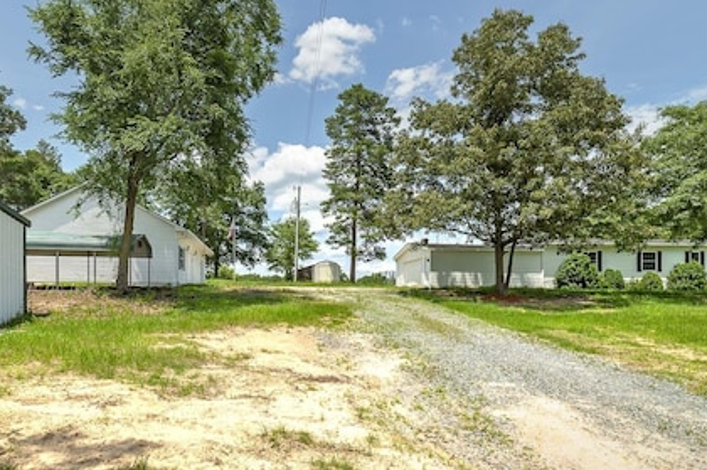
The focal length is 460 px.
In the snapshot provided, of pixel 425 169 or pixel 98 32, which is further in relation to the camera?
pixel 425 169

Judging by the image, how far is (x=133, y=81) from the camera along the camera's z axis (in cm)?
1416

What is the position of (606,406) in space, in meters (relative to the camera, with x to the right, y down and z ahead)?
(2.83, 1.93, 5.26)

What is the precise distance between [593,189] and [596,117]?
3.06 metres

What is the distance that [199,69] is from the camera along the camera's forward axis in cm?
1503

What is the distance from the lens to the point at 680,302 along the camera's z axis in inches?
697

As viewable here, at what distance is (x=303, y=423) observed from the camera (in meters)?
4.03

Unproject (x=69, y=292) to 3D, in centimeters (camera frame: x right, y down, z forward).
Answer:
(-974, 197, 1534)

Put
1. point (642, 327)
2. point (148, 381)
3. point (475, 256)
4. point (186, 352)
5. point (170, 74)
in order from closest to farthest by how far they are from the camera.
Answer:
point (148, 381) → point (186, 352) → point (642, 327) → point (170, 74) → point (475, 256)

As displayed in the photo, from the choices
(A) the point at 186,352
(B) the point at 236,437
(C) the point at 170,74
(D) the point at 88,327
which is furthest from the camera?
(C) the point at 170,74

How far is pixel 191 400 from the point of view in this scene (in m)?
4.41

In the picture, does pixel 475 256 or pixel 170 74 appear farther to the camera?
pixel 475 256

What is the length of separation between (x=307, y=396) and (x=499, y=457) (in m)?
2.06

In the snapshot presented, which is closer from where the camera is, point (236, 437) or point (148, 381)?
point (236, 437)

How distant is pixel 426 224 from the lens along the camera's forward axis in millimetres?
18468

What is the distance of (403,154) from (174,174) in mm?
9720

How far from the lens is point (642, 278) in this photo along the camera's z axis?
27525mm

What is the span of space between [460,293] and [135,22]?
56.6ft

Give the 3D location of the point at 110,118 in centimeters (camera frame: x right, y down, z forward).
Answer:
(-789, -375, 1457)

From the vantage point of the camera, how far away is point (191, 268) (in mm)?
27396

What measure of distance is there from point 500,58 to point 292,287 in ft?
54.2

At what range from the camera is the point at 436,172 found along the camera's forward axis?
63.8 ft

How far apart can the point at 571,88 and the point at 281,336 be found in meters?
16.6
